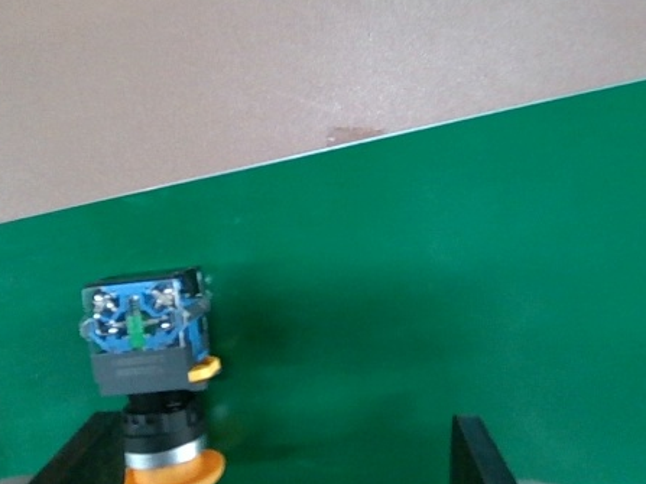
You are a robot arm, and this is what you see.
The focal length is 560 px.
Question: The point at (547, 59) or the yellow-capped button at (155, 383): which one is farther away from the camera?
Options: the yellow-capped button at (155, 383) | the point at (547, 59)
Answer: the point at (547, 59)

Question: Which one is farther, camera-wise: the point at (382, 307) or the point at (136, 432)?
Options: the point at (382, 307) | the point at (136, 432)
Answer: the point at (382, 307)

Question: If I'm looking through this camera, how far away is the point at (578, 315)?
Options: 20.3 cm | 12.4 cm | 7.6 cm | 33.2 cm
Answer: 20.3 cm

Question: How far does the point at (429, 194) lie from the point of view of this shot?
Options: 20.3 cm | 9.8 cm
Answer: 20.3 cm

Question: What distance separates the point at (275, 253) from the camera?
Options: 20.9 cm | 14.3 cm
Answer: 20.9 cm

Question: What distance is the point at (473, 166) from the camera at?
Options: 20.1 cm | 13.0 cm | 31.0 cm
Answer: 20.1 cm

